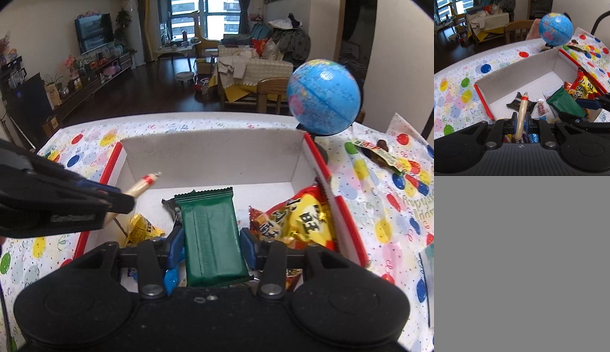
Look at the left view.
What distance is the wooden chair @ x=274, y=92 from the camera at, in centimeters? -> 71
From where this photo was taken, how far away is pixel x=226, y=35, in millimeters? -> 3537
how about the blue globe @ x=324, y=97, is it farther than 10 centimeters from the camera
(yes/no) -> Yes.
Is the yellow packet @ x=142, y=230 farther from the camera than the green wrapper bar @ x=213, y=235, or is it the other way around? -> yellow packet
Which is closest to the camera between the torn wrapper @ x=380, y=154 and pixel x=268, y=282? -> pixel x=268, y=282
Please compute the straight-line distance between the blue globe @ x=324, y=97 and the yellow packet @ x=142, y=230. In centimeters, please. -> 32
